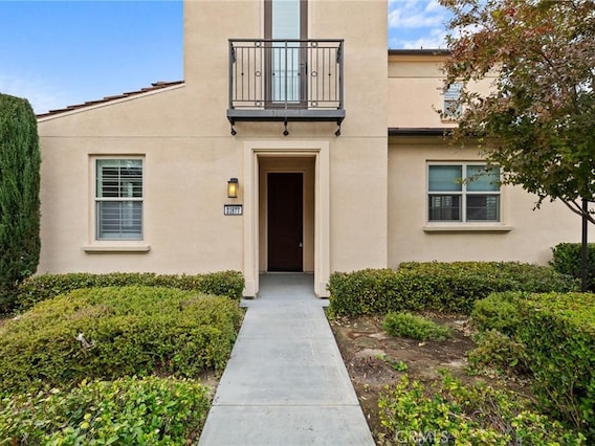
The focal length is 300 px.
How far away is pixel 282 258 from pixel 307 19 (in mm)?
5626

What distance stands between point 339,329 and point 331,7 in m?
6.17

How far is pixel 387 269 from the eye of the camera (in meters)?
5.77

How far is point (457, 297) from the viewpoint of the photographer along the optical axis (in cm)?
536

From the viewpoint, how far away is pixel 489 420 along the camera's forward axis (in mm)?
2350

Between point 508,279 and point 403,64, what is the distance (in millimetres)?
6174

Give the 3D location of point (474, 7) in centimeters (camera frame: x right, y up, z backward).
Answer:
(237, 290, -418)

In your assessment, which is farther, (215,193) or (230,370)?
(215,193)

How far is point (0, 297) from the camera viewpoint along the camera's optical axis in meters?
5.02

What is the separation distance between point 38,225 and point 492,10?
26.1 feet

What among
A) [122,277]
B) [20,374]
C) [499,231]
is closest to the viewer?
[20,374]

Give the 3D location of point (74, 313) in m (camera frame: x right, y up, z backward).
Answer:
(-2.81, -1.14, -3.74)

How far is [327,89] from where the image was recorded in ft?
20.5

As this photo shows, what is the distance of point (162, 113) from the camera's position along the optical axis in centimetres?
601

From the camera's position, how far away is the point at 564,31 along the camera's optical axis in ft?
11.8

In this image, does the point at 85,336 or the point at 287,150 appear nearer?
the point at 85,336

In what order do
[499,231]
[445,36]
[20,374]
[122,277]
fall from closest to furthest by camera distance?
1. [20,374]
2. [445,36]
3. [122,277]
4. [499,231]

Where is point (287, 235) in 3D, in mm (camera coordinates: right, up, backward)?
(-286, -332, -8394)

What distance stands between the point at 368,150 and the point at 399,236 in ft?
6.96

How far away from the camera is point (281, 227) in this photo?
837 centimetres

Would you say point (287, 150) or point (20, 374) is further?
point (287, 150)

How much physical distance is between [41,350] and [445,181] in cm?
758

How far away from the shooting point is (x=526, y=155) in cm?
396
